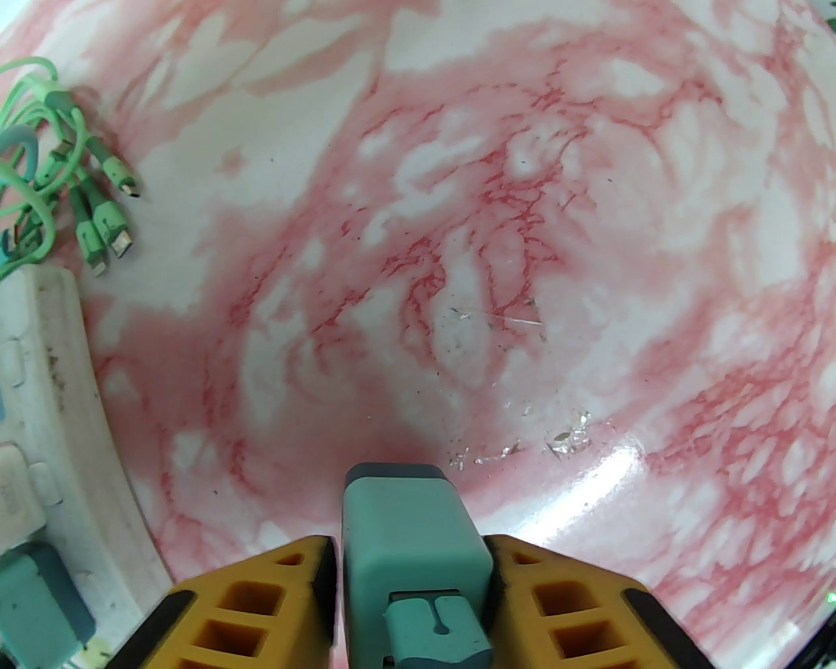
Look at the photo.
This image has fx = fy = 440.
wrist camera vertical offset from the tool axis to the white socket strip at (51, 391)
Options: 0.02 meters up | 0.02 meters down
0.02 meters up
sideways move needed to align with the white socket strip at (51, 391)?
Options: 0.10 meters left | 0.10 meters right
0.10 meters left
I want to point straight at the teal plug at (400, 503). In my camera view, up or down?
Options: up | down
up
